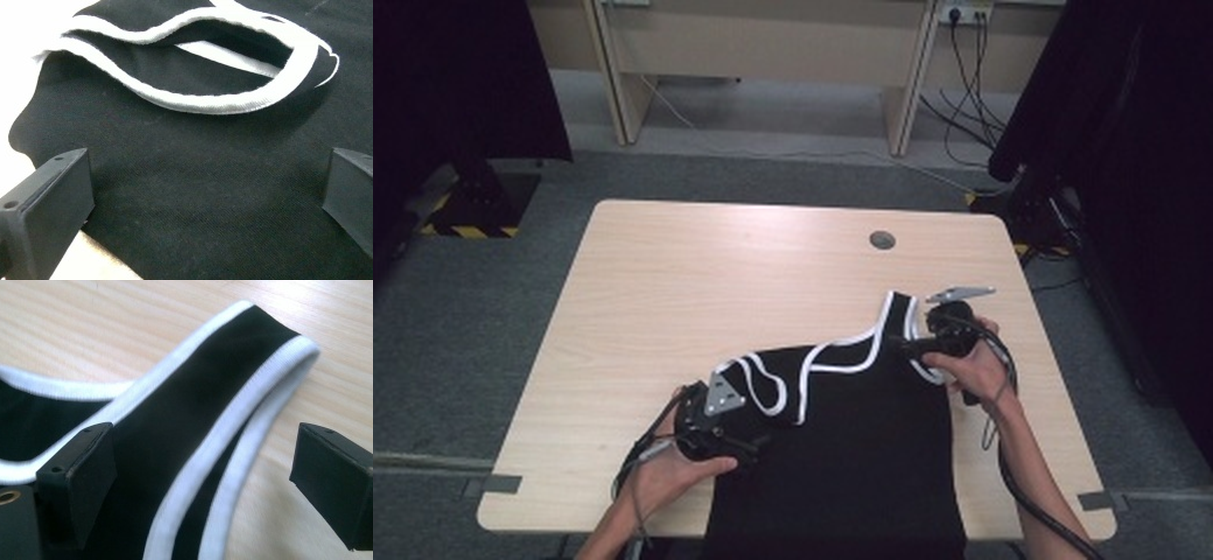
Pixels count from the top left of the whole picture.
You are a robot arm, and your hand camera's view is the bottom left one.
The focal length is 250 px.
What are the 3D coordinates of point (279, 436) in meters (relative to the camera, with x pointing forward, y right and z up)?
(0.133, 0.048, -0.009)

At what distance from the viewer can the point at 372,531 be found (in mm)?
68

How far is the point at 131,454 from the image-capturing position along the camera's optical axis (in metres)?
0.115

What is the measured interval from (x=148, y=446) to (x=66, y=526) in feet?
0.182

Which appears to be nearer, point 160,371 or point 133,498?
point 133,498

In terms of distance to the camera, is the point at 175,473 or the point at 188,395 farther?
the point at 188,395

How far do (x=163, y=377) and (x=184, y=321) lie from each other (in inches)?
1.97

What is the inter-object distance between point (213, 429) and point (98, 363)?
0.086 meters

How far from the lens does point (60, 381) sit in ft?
0.493

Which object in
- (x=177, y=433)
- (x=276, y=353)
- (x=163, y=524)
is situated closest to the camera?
(x=163, y=524)

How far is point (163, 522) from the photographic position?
0.097 metres

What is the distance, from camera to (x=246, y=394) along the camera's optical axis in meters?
0.133

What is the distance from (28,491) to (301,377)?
5.54 inches

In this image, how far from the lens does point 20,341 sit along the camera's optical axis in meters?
0.166

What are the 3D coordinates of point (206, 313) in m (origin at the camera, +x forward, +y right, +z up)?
(0.169, 0.014, 0.071)

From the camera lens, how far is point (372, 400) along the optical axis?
137 mm

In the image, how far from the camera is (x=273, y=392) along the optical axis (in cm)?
14.3
